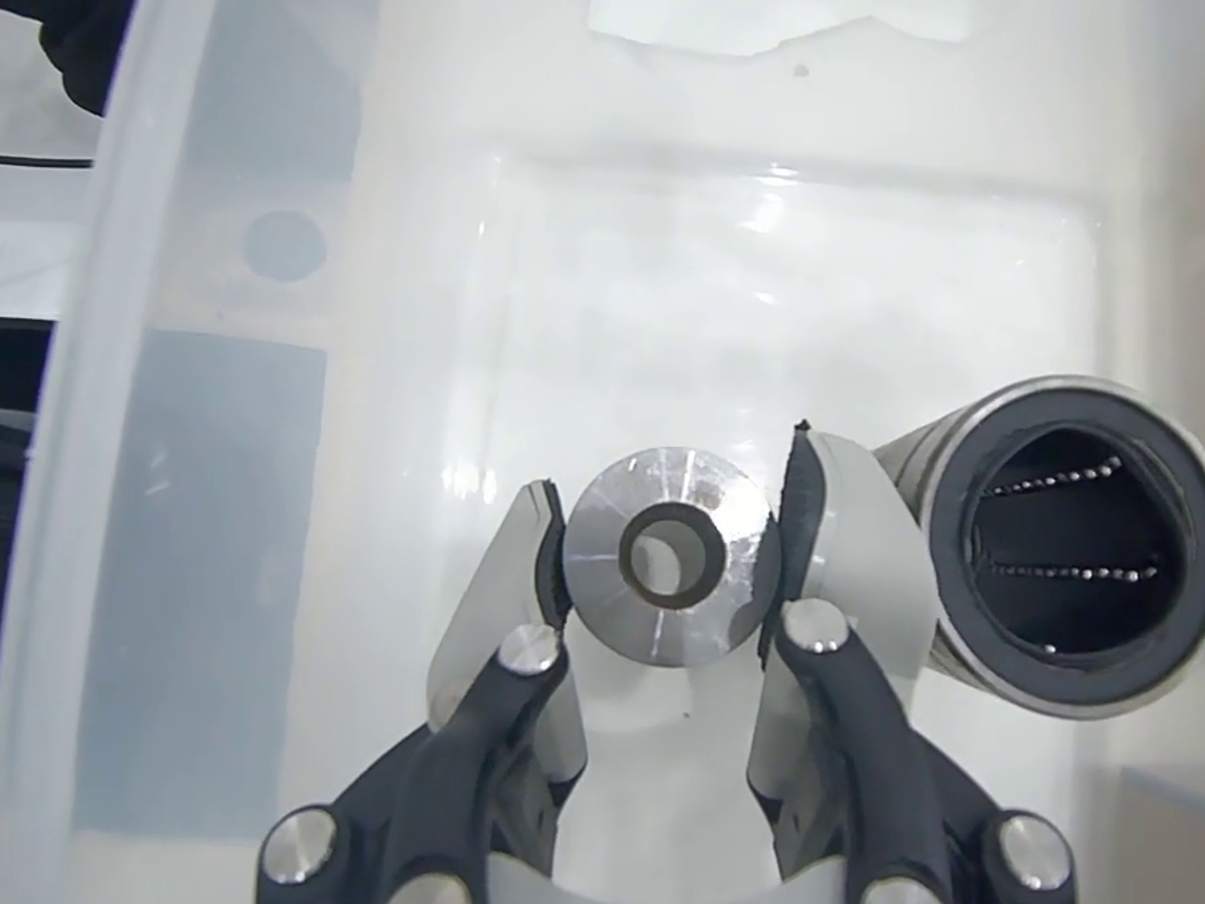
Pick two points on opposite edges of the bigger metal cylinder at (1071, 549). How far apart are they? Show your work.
Actual size ≈ 5.0 cm
Edge pixels: (1027, 383), (1115, 713)
Size in pixels = √((1115 - 1027)² + (713 - 383)²) = 342 px
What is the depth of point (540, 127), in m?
0.165
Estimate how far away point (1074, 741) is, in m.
0.157
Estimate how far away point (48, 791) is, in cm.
6.1
